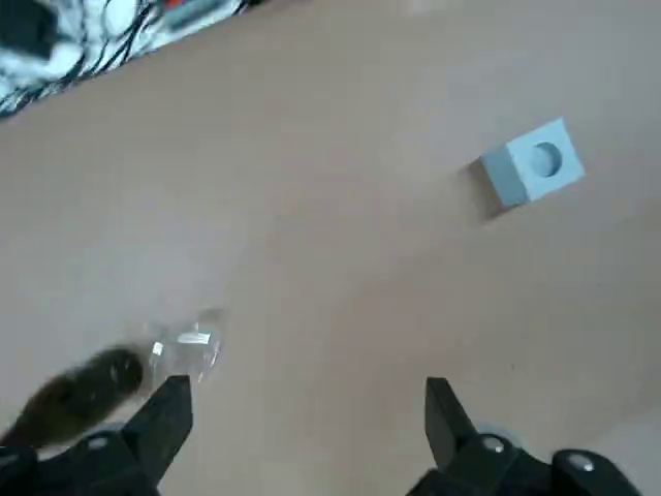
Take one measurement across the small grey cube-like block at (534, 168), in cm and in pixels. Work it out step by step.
Real span ≈ 8.7 cm
Edges: (521, 137), (546, 193)
Apparent span = sqrt((546 - 521)^2 + (193 - 137)^2) = 61 px
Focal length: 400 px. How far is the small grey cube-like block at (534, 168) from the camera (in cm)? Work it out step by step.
Depth = focal length * real span / apparent span = 400 * 8.7 / 61 = 57.0 cm
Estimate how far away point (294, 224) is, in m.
0.623
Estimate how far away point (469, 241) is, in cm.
63.9
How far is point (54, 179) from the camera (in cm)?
60.2
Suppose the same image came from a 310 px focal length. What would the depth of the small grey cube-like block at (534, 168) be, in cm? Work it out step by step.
Depth = focal length * real span / apparent span = 310 * 8.7 / 61 = 44.2 cm
